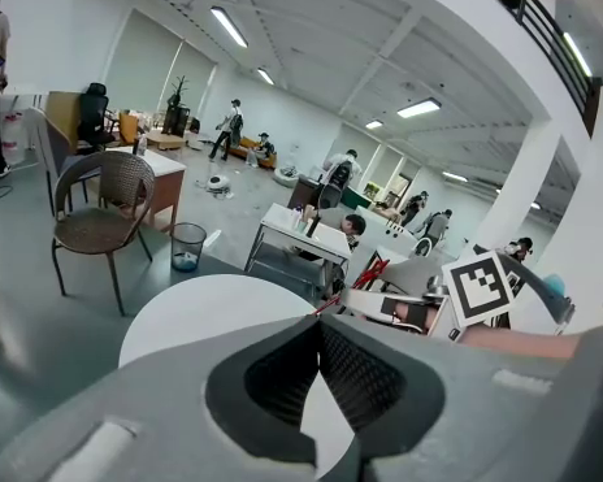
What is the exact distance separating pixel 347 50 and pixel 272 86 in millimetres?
2935

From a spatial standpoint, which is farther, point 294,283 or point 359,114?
point 359,114

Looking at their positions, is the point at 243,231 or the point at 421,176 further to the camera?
the point at 421,176

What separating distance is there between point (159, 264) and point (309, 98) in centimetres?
493.1

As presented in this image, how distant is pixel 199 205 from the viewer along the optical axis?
2636 mm

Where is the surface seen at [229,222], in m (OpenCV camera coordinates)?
(-0.988, -0.237, 2.619)

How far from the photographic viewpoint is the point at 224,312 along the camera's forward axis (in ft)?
1.510

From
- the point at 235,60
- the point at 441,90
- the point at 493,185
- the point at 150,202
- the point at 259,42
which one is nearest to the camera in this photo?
the point at 150,202

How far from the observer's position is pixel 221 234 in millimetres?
2339

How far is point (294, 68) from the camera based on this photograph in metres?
3.414

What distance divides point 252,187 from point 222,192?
3.094 ft

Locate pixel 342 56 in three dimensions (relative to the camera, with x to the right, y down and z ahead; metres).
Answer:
(0.577, -2.832, 2.204)

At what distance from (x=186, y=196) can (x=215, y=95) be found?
3.827 m

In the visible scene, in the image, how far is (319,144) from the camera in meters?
4.656

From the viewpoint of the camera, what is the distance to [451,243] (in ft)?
13.965

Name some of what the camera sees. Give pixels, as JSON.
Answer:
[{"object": "red stick", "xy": [363, 278]}]

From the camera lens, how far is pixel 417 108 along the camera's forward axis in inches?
83.81

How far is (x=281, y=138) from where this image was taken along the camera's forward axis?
482.5 centimetres
